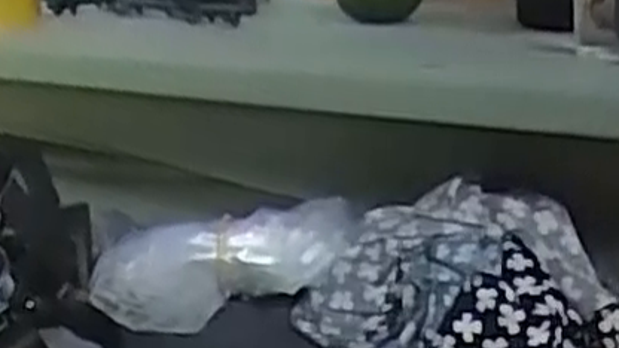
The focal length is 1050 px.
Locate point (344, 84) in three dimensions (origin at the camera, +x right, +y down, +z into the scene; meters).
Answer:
(0.023, -0.058, 0.685)

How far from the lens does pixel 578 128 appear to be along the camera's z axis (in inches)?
24.12

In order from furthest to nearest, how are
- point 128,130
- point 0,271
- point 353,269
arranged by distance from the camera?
point 128,130 → point 353,269 → point 0,271

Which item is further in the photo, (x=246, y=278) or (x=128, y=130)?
(x=128, y=130)

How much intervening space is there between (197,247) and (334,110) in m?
0.150

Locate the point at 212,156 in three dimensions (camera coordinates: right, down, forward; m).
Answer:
(-0.081, -0.014, 0.875)

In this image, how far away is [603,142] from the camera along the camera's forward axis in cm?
62.4

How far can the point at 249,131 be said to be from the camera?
2.594ft

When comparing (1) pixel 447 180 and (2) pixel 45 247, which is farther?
(1) pixel 447 180

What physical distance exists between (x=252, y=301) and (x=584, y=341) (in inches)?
9.68

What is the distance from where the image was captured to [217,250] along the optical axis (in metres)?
0.752

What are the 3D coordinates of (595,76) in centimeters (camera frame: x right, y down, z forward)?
(18.4, -6.2, 67.6)

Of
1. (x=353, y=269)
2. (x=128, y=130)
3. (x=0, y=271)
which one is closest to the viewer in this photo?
(x=0, y=271)

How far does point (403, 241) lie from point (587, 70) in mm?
165

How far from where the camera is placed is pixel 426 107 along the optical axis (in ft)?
2.130

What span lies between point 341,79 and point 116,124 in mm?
269

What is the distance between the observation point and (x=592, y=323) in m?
0.662

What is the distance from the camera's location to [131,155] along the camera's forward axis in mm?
948

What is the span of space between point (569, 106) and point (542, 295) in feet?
0.372

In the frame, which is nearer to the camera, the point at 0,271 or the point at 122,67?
the point at 0,271

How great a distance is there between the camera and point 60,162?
1.024 m

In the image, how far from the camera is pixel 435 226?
0.715 m

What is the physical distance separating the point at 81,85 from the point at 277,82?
0.621ft
